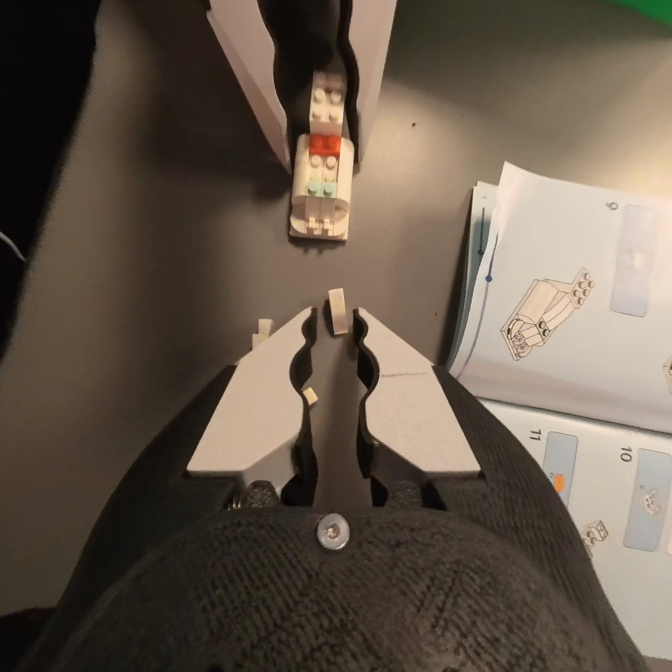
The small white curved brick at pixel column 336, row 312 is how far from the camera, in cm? approx. 15.7 cm
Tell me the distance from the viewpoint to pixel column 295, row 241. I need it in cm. approx. 16.2 cm
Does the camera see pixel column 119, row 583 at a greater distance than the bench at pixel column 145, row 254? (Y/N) N
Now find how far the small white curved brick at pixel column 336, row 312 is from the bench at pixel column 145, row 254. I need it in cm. approx. 11.2 cm
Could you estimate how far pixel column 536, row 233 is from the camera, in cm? approx. 14.0 cm
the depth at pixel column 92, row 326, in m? approx. 0.156 m
